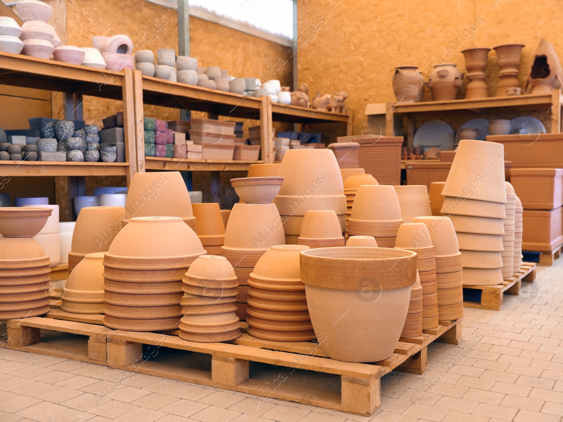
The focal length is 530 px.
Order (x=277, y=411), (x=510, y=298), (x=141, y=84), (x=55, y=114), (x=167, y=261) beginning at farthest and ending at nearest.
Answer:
(x=55, y=114), (x=141, y=84), (x=510, y=298), (x=167, y=261), (x=277, y=411)

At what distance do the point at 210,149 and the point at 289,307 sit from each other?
4228mm

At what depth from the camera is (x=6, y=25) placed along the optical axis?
4.36 metres

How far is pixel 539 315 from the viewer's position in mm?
3628

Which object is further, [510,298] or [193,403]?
[510,298]

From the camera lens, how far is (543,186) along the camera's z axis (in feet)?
18.1

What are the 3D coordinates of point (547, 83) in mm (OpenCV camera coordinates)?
(3729, -1790, 7363)

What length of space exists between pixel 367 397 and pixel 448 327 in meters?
0.98

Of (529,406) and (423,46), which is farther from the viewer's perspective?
(423,46)

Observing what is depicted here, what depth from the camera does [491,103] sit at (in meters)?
7.88

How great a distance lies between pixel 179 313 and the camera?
8.85 ft

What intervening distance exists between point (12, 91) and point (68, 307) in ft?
13.6

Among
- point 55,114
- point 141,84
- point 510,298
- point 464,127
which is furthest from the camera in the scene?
point 464,127

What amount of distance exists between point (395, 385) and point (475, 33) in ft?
25.3

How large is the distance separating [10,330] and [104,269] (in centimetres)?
70

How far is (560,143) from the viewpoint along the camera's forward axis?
5883mm

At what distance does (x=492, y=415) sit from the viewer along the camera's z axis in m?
2.10

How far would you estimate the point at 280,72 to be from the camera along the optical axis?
10.3 metres

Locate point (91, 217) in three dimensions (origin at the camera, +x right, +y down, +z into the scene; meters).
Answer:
(-1.20, 0.04, 3.37)

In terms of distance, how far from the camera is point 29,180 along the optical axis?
6.42 meters

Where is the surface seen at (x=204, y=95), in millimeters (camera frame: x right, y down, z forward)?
(-922, -1393, 6373)

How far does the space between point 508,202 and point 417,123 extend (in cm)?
546

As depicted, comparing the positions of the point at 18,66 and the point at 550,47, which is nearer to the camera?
the point at 18,66
